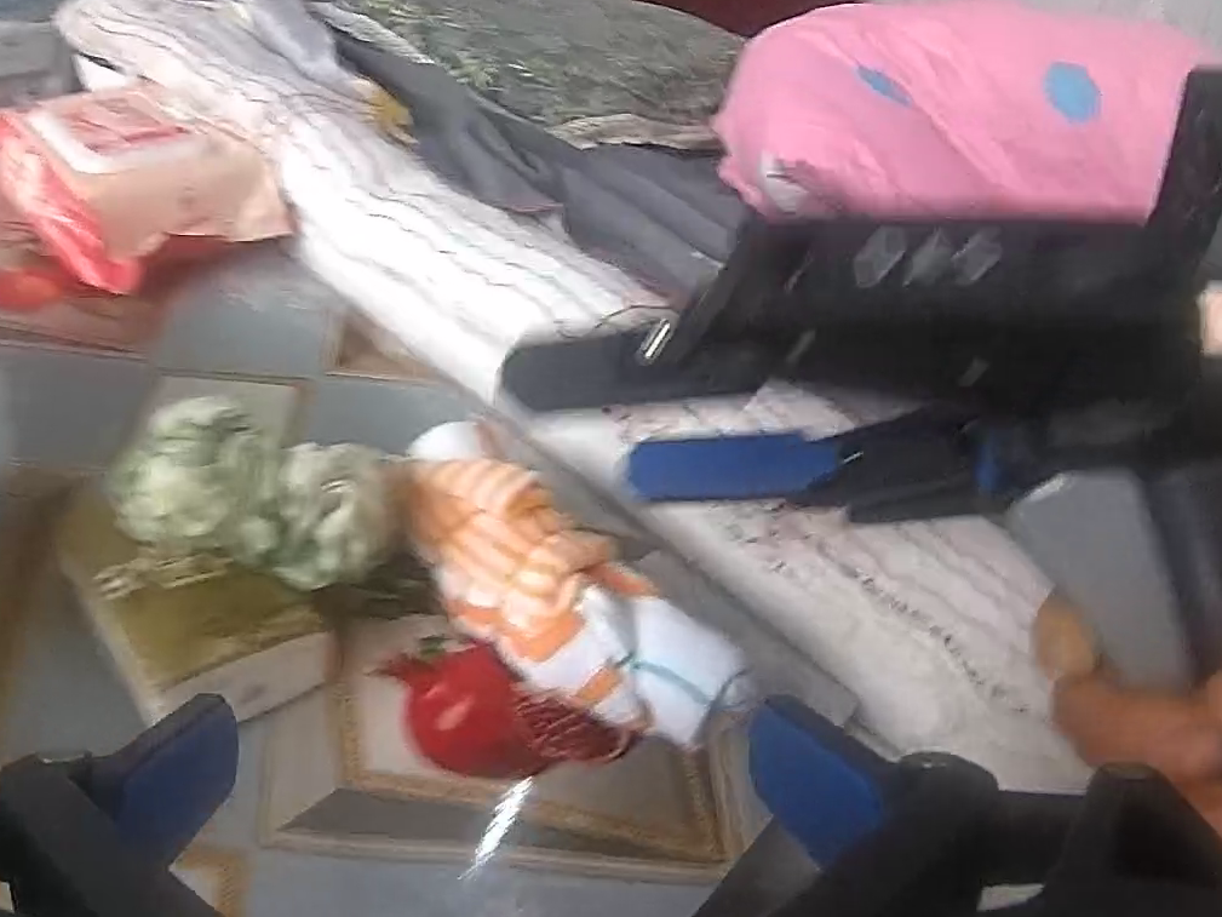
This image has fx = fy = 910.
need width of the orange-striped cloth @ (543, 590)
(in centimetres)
approx. 4.4 centimetres
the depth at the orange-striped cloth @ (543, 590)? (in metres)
approx. 0.244 metres
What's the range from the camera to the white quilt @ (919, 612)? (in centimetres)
approx. 27.7 centimetres
